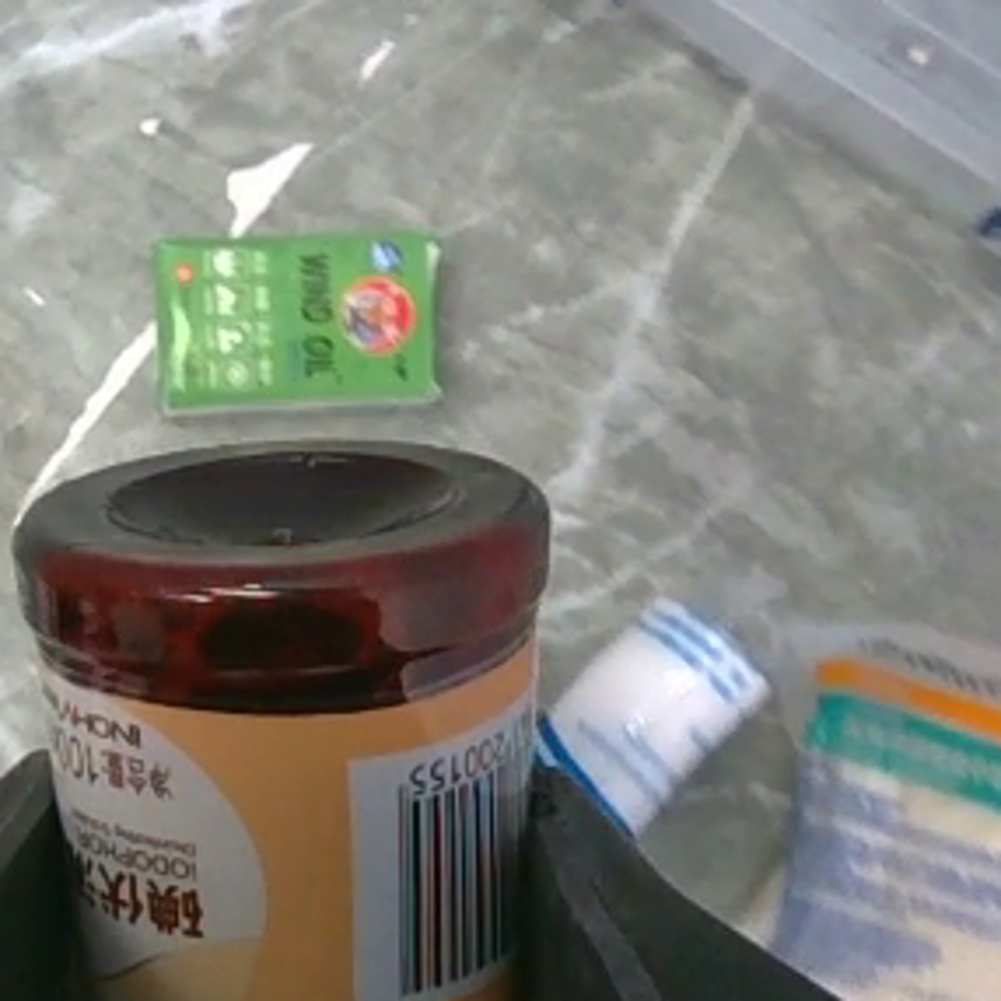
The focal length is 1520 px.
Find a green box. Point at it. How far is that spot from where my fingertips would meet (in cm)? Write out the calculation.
Where the fingertips would meet: at (301, 790), depth ≈ 14.9 cm
Green box: at (295, 316), depth ≈ 31.2 cm
Ahead = object depth - fingertip depth = 31.2 - 14.9 = 16.3 cm
Right of the fingertips ≈ -0.7 cm
Down from the fingertips ≈ -7.6 cm
Total distance = sqrt(ahead^2 + right^2 + down^2) = sqrt(16.3^2 + (-0.7)^2 + (-7.6)^2) = 18.0 cm
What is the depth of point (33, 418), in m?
0.325
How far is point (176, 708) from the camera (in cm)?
11.1
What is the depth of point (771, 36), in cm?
30.8
